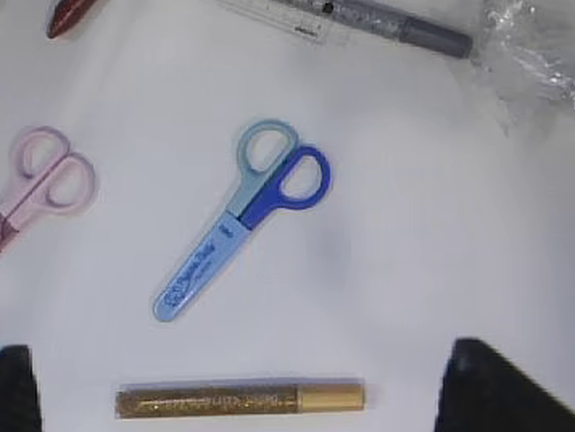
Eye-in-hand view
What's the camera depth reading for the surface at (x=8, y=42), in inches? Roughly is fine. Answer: 18 inches
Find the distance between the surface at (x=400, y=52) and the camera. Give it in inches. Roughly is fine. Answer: 16 inches
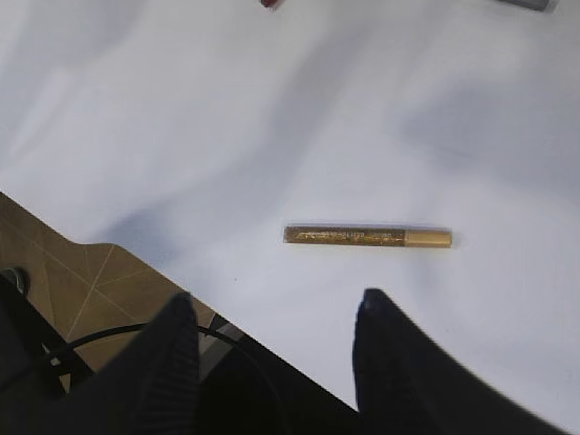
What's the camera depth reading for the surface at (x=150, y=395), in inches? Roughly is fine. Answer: 3 inches
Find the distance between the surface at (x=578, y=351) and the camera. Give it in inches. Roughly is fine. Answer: 14 inches
